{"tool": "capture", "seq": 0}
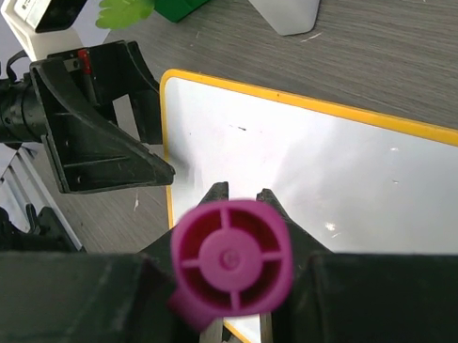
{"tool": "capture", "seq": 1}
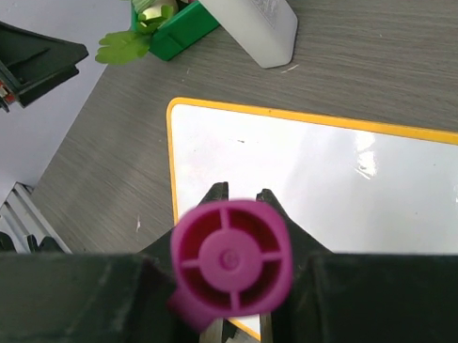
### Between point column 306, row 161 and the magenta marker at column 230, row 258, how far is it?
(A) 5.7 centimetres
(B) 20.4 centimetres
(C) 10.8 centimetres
(B) 20.4 centimetres

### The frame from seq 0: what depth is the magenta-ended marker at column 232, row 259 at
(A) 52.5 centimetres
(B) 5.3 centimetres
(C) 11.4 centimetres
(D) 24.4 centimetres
(B) 5.3 centimetres

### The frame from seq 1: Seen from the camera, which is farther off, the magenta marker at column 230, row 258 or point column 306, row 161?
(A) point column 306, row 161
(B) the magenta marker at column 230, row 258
(A) point column 306, row 161

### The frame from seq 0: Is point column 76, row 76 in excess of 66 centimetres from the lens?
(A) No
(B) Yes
(A) No

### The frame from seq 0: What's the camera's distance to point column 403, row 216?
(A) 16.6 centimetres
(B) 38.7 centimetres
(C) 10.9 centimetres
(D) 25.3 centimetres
(A) 16.6 centimetres

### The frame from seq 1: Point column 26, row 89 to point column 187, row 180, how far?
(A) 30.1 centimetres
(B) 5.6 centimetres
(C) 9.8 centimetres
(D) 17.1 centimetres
(D) 17.1 centimetres

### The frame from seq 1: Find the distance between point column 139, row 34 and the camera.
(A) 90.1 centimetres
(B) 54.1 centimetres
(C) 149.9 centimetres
(B) 54.1 centimetres

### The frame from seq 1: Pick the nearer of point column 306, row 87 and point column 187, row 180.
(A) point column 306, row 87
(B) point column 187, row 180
(B) point column 187, row 180

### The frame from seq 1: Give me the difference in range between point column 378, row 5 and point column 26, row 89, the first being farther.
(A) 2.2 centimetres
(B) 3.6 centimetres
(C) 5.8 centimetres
(C) 5.8 centimetres

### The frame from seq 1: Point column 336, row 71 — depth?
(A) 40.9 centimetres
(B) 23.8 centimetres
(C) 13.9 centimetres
(A) 40.9 centimetres

